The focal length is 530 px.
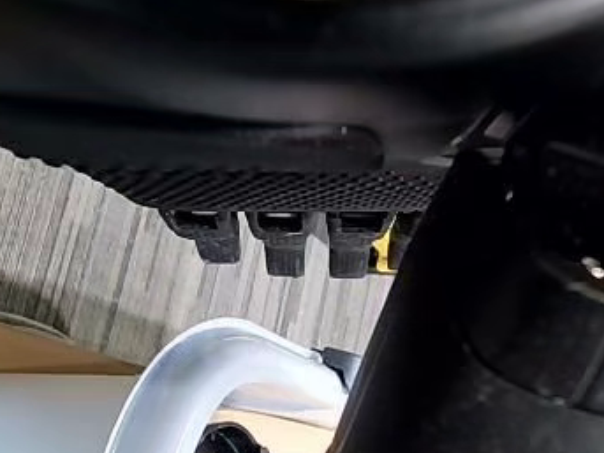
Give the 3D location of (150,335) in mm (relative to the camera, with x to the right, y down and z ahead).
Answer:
(-217, 157, 751)

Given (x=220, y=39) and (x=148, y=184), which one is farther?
(x=148, y=184)

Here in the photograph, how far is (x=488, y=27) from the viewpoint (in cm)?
5.5

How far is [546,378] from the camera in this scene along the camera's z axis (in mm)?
60

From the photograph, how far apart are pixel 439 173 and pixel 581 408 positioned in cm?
3.4

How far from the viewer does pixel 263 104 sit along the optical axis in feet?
0.207

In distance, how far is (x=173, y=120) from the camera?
0.066 meters

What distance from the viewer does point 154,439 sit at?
0.197 meters

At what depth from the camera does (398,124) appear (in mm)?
64

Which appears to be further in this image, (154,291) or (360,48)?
(154,291)

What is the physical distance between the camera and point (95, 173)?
0.270 feet

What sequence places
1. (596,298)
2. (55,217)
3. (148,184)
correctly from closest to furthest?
(596,298)
(148,184)
(55,217)

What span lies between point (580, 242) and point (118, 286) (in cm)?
71.0

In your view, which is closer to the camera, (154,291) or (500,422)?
(500,422)

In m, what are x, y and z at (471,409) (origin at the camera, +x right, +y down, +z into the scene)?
(0.021, 0.023, 0.064)

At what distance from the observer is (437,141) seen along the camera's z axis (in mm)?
65

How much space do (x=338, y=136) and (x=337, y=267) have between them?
9.8cm

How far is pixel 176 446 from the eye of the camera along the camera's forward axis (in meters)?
0.199

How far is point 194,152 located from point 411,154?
27mm

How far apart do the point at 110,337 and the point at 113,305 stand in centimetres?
4.2

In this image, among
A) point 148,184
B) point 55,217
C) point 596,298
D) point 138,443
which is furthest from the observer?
point 55,217

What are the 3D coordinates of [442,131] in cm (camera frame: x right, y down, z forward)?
(1.6, -1.1, 6.3)

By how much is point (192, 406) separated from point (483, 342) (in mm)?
167
